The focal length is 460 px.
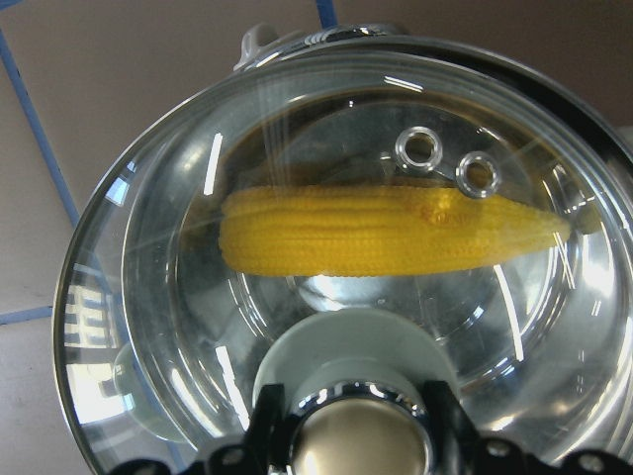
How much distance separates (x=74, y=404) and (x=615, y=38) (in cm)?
34.4

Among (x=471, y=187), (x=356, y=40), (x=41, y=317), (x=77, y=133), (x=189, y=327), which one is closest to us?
(x=356, y=40)

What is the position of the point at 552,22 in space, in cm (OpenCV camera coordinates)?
(13.4, -12.4, 26.5)

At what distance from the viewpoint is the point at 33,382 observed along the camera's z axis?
0.44m

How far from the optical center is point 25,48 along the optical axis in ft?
1.10

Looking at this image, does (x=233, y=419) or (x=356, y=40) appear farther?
(x=233, y=419)

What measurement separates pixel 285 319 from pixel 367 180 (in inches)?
4.36

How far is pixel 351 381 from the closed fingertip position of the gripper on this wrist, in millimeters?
29

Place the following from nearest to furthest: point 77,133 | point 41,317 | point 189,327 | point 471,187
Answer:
point 471,187
point 189,327
point 77,133
point 41,317

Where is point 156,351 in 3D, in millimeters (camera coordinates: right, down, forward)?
(-85, 60, 234)

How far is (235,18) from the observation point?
30.0 cm

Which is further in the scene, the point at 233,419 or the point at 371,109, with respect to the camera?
the point at 233,419

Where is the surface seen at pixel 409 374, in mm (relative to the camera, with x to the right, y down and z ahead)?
(29, 46, 149)

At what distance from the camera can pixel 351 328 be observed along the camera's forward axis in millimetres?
154

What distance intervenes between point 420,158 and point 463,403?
143mm

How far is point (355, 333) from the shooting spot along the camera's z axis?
152mm

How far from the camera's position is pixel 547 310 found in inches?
9.53

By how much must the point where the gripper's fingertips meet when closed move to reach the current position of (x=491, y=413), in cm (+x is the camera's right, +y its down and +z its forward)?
(8.1, 3.7, 8.9)

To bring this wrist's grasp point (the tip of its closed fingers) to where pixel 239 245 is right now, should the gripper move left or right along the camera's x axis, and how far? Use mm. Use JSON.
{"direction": "left", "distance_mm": 54}

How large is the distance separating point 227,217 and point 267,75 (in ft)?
0.28

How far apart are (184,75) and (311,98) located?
6.58 inches

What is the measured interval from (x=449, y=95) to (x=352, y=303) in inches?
5.38

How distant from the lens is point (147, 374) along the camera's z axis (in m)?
0.23

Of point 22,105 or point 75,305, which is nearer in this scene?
point 75,305

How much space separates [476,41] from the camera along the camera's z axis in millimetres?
276

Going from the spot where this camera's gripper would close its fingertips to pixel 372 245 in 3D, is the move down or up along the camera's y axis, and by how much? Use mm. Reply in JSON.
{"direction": "up", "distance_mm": 54}

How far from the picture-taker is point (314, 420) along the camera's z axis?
0.13 meters
